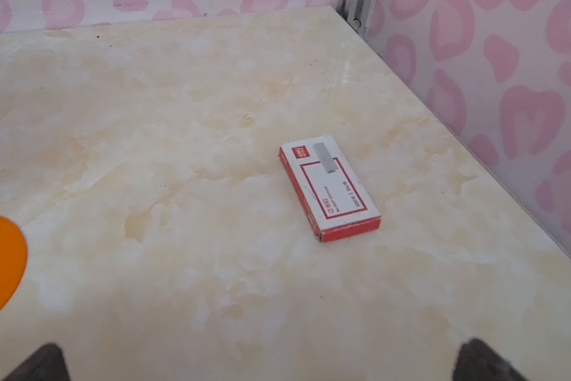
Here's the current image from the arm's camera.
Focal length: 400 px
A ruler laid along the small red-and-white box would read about 0.071 m.
